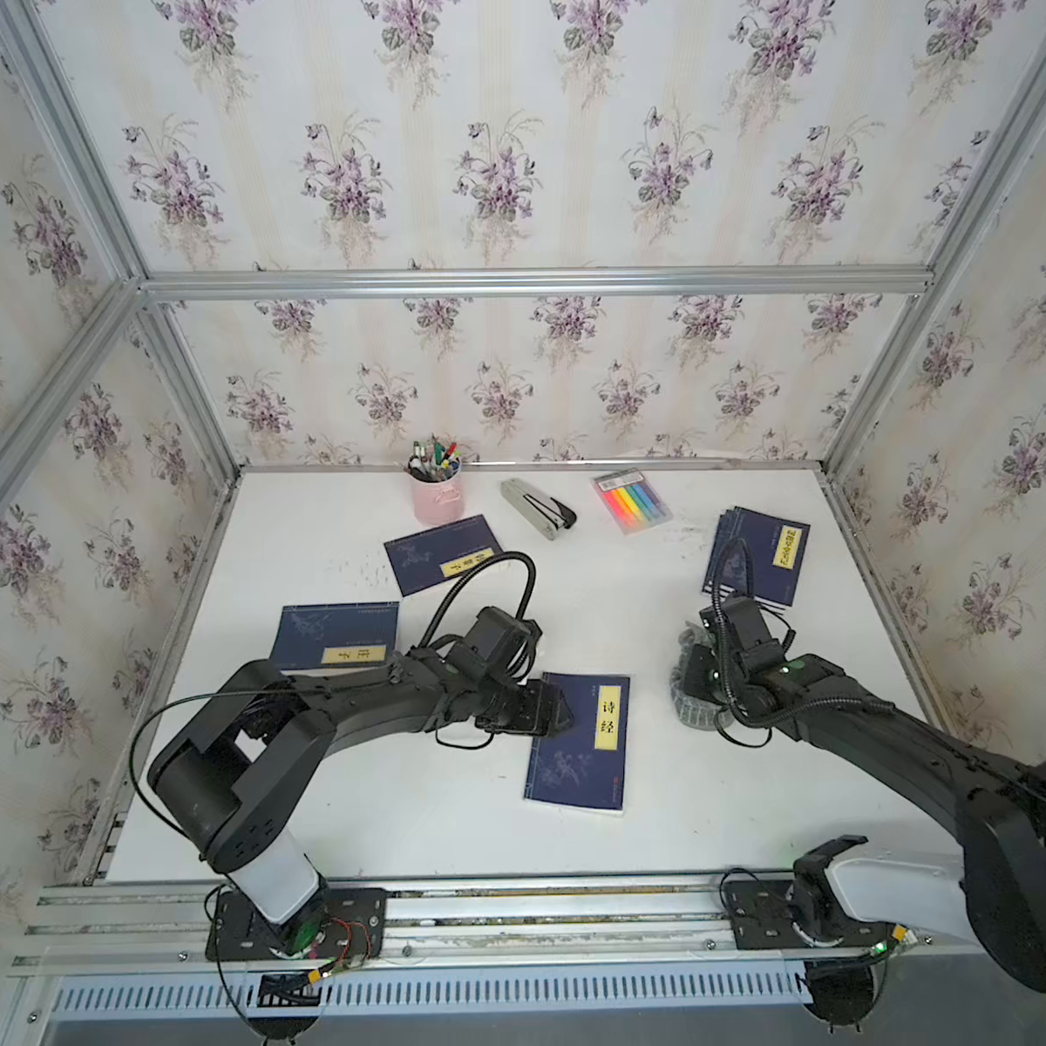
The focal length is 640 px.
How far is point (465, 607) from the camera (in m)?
0.738
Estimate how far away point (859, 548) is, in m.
1.170
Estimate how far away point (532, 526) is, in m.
1.151
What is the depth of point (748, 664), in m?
0.687
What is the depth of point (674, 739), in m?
0.896
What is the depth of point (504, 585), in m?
1.064
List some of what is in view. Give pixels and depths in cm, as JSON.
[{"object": "pink pen cup", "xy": [438, 506], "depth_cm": 108.1}, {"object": "blue book", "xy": [424, 560], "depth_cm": 108.6}, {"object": "blue book", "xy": [316, 637], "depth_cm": 98.4}, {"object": "grey black stapler", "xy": [548, 521], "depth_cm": 111.9}, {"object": "aluminium base rail", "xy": [682, 920], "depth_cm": 76.4}]
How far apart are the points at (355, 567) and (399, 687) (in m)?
0.526
